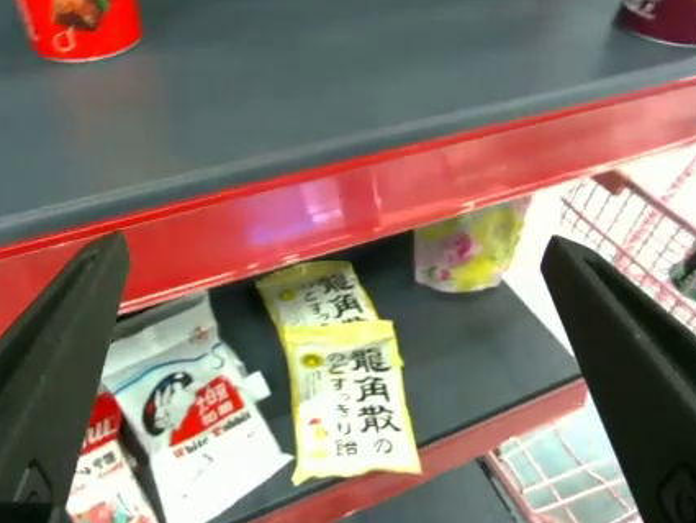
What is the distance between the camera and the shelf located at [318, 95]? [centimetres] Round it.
28 cm
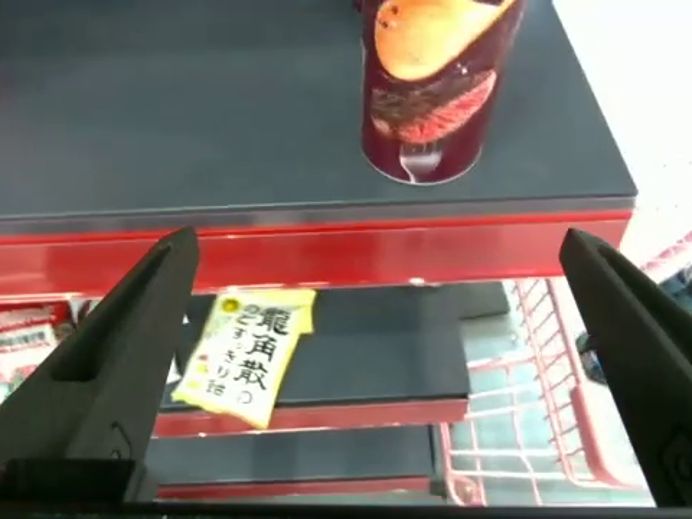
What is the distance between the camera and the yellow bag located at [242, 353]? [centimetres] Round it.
61 cm
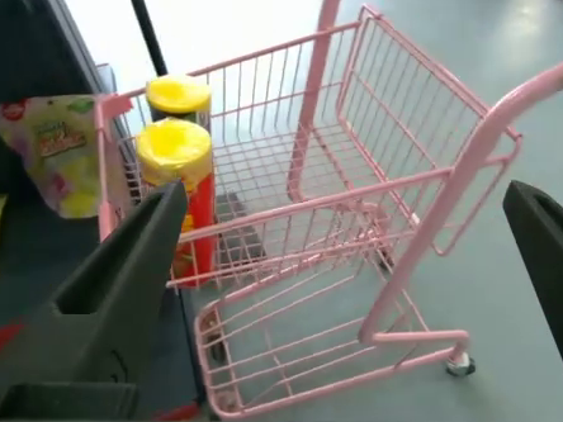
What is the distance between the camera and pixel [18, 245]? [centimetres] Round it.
73 cm
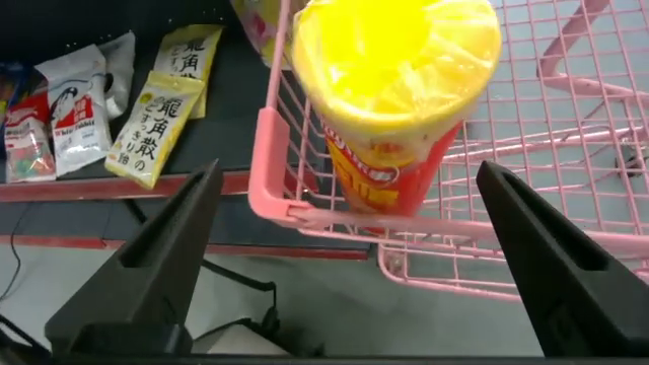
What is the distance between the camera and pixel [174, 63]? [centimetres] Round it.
58 cm
